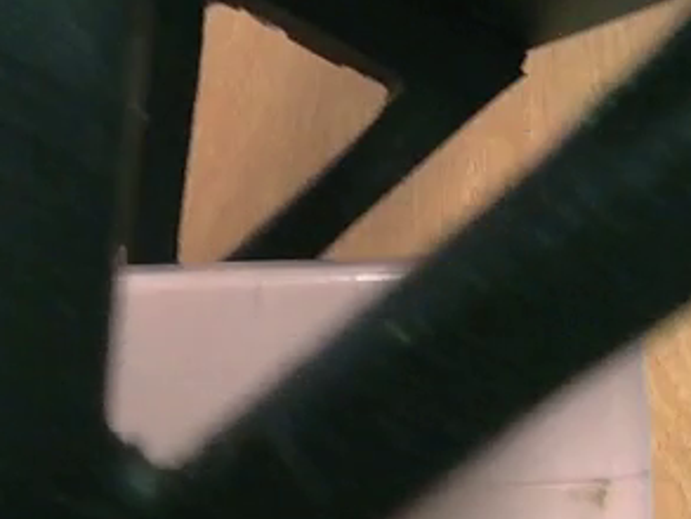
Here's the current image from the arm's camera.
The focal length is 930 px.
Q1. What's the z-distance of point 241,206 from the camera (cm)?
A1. 47.5 cm.

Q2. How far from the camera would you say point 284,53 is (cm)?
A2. 56.7 cm.

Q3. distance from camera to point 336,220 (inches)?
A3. 5.4 in.

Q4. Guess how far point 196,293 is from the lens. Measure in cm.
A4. 6.4 cm.

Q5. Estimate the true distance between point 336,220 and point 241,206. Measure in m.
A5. 0.343 m.

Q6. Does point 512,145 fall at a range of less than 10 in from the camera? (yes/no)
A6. No.

